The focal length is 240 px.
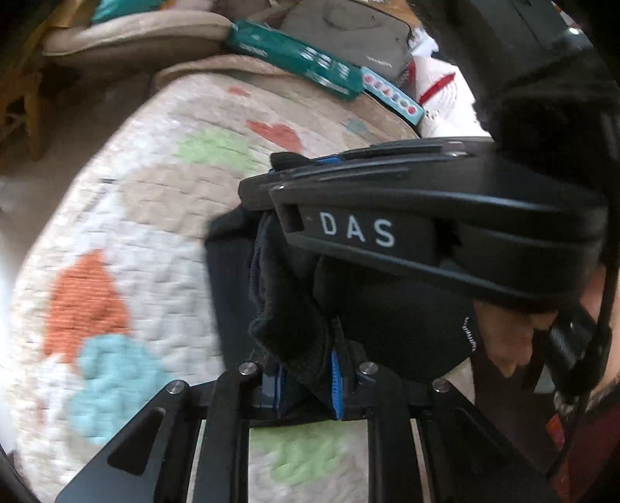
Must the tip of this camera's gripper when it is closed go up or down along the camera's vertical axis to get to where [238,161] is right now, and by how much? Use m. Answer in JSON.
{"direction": "up", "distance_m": 0.148}

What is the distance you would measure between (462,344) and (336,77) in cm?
54.5

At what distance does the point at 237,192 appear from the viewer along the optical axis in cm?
22.9

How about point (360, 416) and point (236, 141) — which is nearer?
point (360, 416)

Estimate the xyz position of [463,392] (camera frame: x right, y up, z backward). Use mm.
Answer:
(247, -212, -277)

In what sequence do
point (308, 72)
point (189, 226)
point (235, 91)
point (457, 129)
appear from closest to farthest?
point (189, 226), point (235, 91), point (308, 72), point (457, 129)

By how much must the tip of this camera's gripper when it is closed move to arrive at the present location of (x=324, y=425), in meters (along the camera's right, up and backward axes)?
(0.014, -0.106, -0.037)

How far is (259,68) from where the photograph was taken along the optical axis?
1.186 feet

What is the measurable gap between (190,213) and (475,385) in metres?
0.491

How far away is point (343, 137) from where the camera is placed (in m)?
0.428

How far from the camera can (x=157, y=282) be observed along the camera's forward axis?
0.498ft

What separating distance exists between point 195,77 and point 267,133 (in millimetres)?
203

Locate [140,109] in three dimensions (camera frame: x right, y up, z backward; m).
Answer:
(-0.248, 0.224, -0.234)

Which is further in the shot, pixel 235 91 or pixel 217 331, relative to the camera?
pixel 235 91

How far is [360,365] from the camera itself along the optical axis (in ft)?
0.264

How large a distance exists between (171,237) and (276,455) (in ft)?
0.631

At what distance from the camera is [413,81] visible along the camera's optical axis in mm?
504

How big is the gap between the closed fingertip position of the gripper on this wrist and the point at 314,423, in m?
0.106

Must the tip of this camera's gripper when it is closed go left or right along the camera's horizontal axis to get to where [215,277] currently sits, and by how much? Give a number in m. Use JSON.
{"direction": "left", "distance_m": 0.072}

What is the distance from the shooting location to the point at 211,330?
161 millimetres

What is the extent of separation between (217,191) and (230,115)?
0.502ft

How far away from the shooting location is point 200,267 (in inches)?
6.93

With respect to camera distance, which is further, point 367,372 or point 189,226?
point 189,226

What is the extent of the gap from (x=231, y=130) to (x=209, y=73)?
0.209m

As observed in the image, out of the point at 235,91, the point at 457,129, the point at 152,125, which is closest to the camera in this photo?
the point at 152,125

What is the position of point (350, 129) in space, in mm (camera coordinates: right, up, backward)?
(97, 302, -485)

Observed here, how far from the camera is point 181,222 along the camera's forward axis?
7.16 inches
